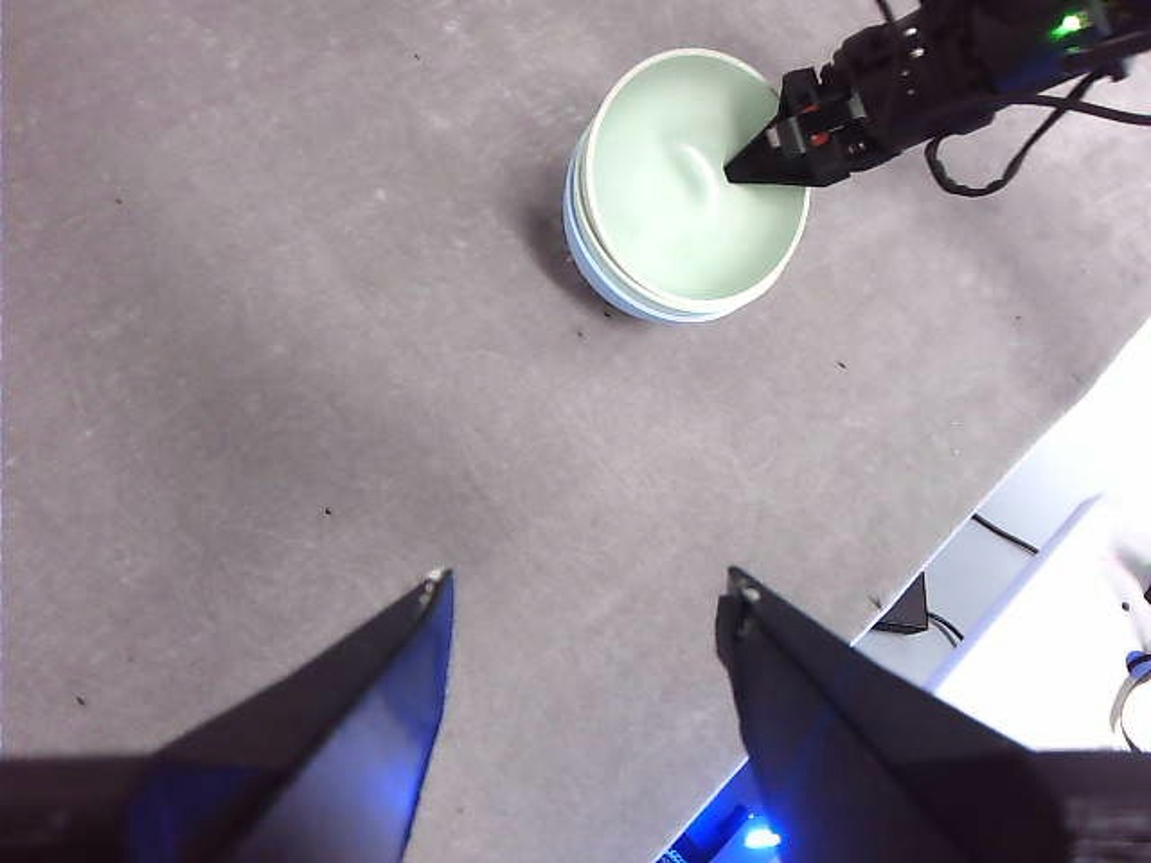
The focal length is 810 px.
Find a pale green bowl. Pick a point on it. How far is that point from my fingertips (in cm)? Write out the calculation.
Where the fingertips would meet: pixel (588, 597), depth ≈ 13.3 cm
Pale green bowl: pixel (705, 243), depth ≈ 52.5 cm
Ahead = object depth - fingertip depth = 52.5 - 13.3 = 39.2 cm
Right of the fingertips ≈ 7.5 cm
Down from the fingertips ≈ -14.9 cm
Total distance = √(ahead² + right² + down²) = √(39.2² + 7.5² + (-14.9)²) = 42.6 cm
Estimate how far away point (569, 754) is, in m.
0.437
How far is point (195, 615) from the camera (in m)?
0.428
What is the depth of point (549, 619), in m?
0.463
